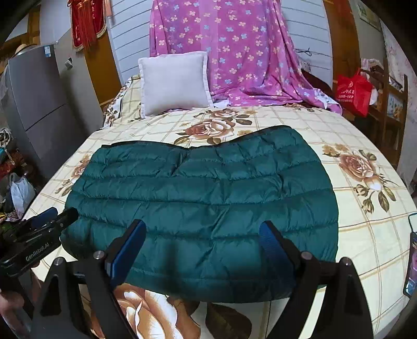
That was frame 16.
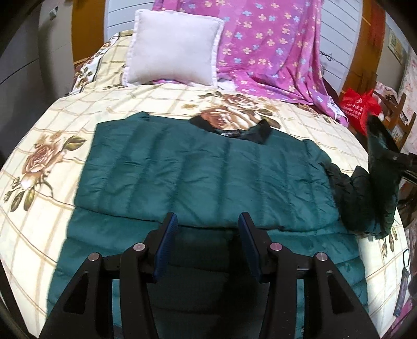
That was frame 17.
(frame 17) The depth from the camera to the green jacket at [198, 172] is 0.19 m.
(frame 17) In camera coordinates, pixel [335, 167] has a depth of 0.27 m.
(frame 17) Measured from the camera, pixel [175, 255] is 0.15 m away.
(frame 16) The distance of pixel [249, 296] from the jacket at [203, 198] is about 0.13 m.
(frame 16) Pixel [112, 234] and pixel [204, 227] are 0.12 m apart.
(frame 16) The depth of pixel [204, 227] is 0.16 m.
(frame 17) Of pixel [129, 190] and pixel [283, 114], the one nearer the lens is pixel [129, 190].
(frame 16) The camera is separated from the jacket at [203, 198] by 0.19 m.
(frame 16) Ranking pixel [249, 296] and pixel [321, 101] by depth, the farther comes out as pixel [321, 101].
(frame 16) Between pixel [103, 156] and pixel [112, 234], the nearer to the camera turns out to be pixel [112, 234].
